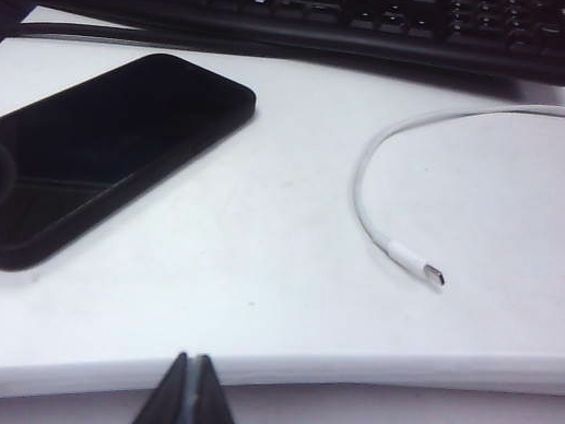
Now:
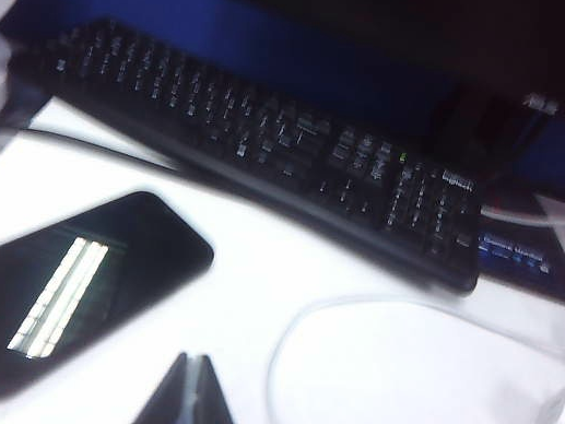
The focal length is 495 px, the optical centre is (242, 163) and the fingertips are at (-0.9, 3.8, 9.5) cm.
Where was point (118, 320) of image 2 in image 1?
[159, 172]
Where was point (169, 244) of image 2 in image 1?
[199, 94]
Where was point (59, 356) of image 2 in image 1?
[95, 212]
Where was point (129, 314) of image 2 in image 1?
[170, 165]
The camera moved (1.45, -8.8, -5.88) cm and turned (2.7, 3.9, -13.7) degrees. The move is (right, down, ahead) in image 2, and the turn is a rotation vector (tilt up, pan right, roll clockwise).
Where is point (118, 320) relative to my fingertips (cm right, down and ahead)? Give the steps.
In image 1: (159, 172)
Lens distortion: small
Without the rotation = (159, 172) rotated by (-2.7, -3.9, 13.7) degrees = (122, 171)
Disparity in y = 171 - 320 = -149 px
Pixels from centre = 171 - 163 = 8 px
Depth = (focal length * move down - pixels from centre * move ahead) / disparity = (495 * (-8.8) - 8 * (-5.88)) / (-149) = (-4356 - (-47.04)) / (-149) = -4308.96 / (-149) = 28.9 cm
Right of the camera = (x - centre x) * depth / focal length = (118 - 242) * 28.9 / 495 = -7.2 cm
Down from the camera = (y - centre y) * depth / focal length = (320 - 163) * 28.9 / 495 = 9.2 cm
From the fingertips = (right, down, depth) - fingertips = (-7.2, 9.2, 28.9) - (-0.9, 3.8, 9.5) = (-6.3, 5.4, 19.4) cm
Between the fingers? no
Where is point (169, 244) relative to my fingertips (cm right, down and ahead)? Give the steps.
In image 1: (199, 94)
Lens distortion: small
Without the rotation = (199, 94) rotated by (-2.7, -3.9, 13.7) degrees = (180, 105)
Disparity in y = 105 - 244 = -139 px
Pixels from centre = 105 - 163 = -58 px
Depth = (focal length * move down - pixels from centre * move ahead) / disparity = (495 * (-8.8) - (-58) * (-5.88)) / (-139) = (-4356 - 341.04) / (-139) = -4697.04 / (-139) = 33.8 cm
Right of the camera = (x - centre x) * depth / focal length = (169 - 242) * 33.8 / 495 = -5.0 cm
Down from the camera = (y - centre y) * depth / focal length = (244 - 163) * 33.8 / 495 = 5.5 cm
From the fingertips = (right, down, depth) - fingertips = (-5.0, 5.5, 33.8) - (-0.9, 3.8, 9.5) = (-4.1, 1.7, 24.3) cm
Between the fingers? no
